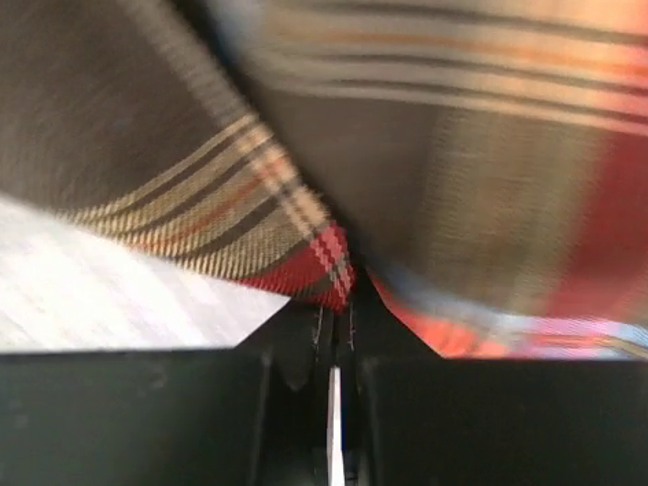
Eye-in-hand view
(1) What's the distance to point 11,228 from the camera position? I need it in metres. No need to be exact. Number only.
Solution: 0.14
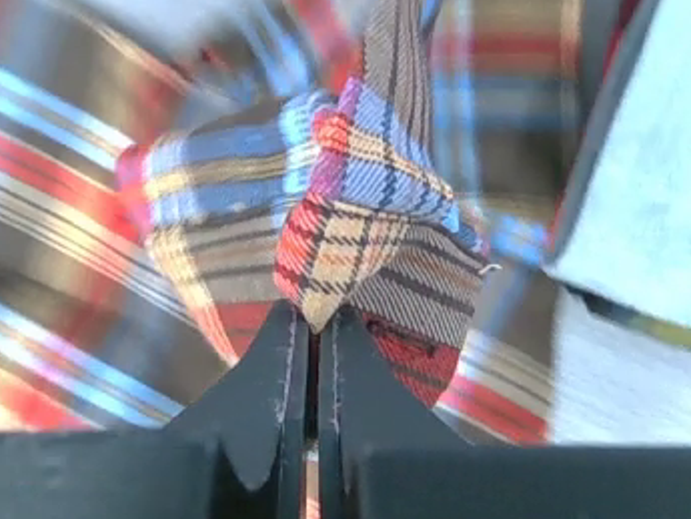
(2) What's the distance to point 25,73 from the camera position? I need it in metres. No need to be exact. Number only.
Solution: 0.40
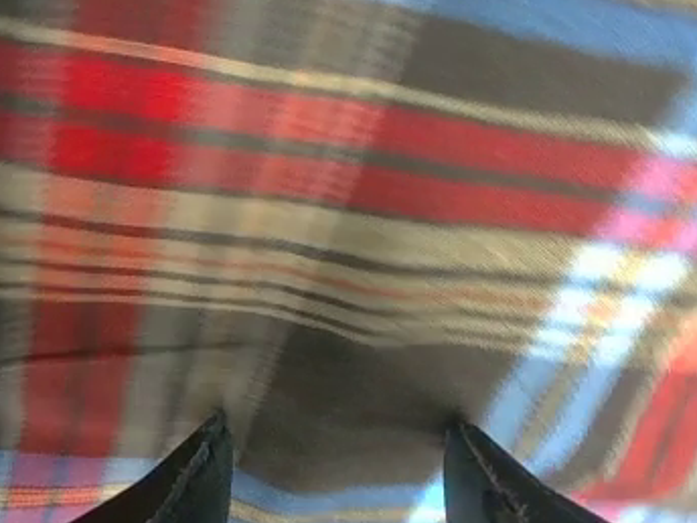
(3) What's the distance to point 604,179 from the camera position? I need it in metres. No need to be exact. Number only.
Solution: 0.12
